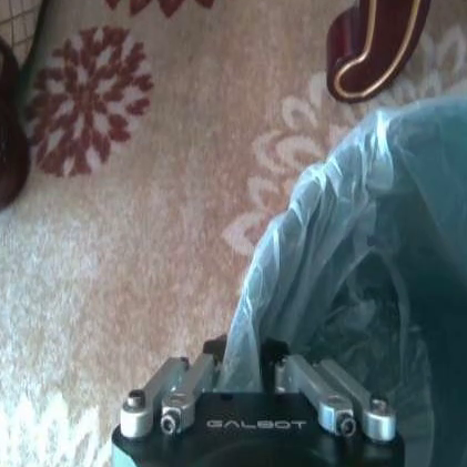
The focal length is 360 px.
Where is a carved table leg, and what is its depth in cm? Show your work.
Position in the image: (377, 30)
Edge pixels: (343, 12), (416, 44)
Size in pixels = √((416 - 343)² + (44 - 12)²) = 80 px
Actual size ≈ 8.3 cm
Depth = focal length × actual size / size in pixels = 360 × 8.3 / 80 = 37.4 cm
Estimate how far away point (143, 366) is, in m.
0.384
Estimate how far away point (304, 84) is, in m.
0.446
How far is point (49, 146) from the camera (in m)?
0.513
